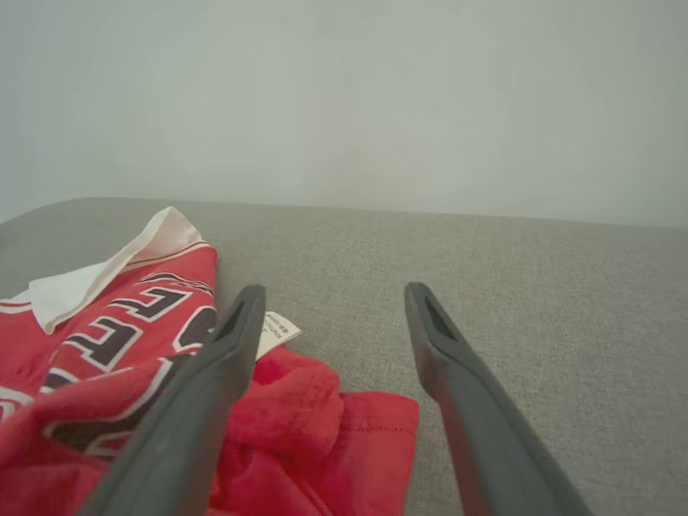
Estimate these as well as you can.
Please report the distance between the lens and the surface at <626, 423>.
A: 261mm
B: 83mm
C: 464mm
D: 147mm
D: 147mm
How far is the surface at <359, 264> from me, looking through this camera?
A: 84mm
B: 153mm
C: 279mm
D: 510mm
C: 279mm
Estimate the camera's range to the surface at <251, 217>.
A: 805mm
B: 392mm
B: 392mm
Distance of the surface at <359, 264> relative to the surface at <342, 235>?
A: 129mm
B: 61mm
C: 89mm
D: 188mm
B: 61mm
